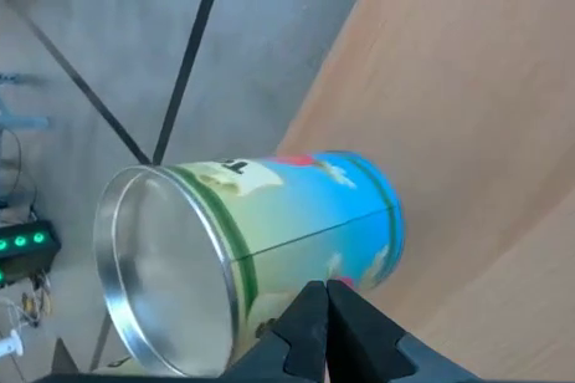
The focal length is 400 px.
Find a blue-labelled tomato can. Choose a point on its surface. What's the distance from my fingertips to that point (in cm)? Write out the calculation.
Where the fingertips would meet: at (322, 297), depth: about 11.0 cm
Blue-labelled tomato can: at (220, 231), depth: about 9.9 cm
Ahead = object depth - fingertip depth = 9.9 - 11.0 = -1.1 cm
Right of the fingertips: about -2.6 cm
Down from the fingertips: about -1.8 cm
Straight-line distance = sqrt(ahead^2 + right^2 + down^2) = sqrt((-1.1)^2 + (-2.6)^2 + (-1.8)^2) = 3.3 cm
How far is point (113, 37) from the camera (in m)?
1.964
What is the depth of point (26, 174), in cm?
295.4
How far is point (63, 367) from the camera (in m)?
2.950
